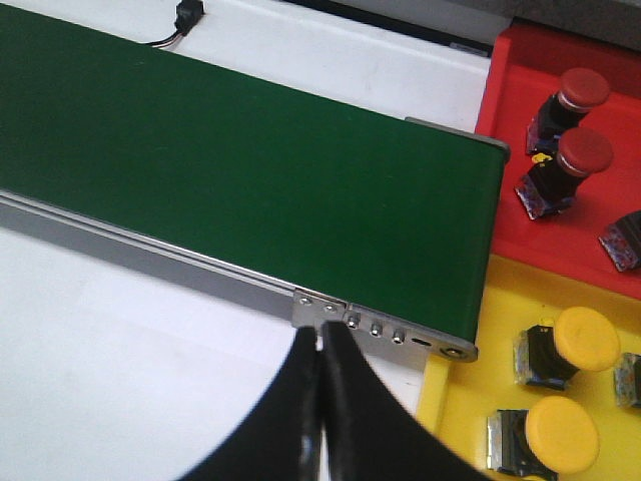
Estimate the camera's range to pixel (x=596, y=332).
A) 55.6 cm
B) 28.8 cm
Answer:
B) 28.8 cm
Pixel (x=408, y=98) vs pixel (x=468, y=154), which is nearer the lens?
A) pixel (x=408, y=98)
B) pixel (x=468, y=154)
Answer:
B) pixel (x=468, y=154)
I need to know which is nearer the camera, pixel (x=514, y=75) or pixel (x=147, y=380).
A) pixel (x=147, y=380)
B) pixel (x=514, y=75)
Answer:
A) pixel (x=147, y=380)
